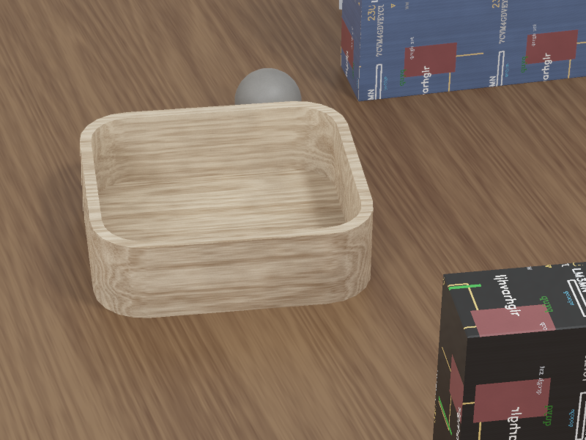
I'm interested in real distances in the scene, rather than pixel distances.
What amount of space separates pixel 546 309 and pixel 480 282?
0.042m

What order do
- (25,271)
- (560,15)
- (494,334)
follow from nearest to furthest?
(494,334), (25,271), (560,15)

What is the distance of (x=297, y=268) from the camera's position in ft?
4.730

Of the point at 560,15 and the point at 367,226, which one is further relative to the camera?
the point at 560,15

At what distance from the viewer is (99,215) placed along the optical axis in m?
1.444

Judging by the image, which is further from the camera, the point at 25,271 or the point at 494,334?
the point at 25,271

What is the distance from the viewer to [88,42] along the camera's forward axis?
1.752 metres

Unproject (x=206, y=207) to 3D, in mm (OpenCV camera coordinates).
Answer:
(-62, -9, 1552)

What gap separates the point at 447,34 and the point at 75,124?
0.294 meters

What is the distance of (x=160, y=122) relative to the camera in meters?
1.554

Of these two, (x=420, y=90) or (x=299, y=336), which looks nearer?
(x=299, y=336)

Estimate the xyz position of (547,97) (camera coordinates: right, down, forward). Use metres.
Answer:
(0.199, -0.095, 1.690)

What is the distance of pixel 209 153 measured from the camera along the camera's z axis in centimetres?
157.5

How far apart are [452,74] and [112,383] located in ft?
1.448

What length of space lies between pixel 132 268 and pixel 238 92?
242mm

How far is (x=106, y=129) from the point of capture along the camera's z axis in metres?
1.545

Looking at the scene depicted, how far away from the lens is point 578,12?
168.1cm

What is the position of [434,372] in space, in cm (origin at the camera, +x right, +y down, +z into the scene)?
(9.2, 9.9, 140.2)

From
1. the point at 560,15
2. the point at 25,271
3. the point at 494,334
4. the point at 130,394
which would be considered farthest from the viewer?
the point at 560,15

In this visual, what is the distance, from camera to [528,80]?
1.706m

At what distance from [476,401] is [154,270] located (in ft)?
1.032

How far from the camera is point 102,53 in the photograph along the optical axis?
5.700ft

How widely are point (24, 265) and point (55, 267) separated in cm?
2.1
